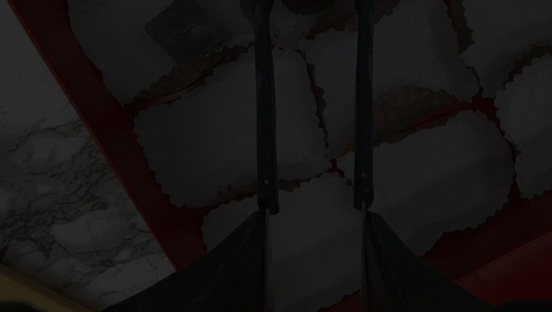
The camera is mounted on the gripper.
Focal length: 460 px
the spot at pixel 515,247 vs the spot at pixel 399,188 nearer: spot at pixel 515,247
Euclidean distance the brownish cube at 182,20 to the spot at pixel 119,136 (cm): 6.0
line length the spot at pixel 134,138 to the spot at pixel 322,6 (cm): 11.1
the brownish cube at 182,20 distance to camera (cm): 22.3
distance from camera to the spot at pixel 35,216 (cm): 26.6
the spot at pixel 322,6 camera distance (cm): 22.5
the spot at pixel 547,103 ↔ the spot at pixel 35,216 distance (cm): 28.5
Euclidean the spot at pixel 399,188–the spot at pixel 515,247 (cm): 7.1
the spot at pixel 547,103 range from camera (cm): 23.9
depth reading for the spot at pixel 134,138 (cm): 23.4
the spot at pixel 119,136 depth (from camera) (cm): 21.7
